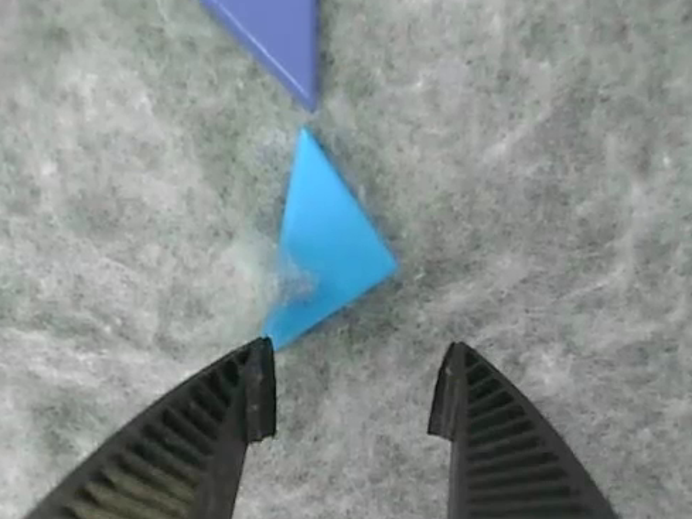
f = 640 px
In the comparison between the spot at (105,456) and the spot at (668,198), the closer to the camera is the spot at (105,456).
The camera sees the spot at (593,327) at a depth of 14.4 centimetres.
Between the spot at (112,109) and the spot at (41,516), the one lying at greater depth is the spot at (112,109).
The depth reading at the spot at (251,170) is 13.2 centimetres.
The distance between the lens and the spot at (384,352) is 14.1 centimetres.
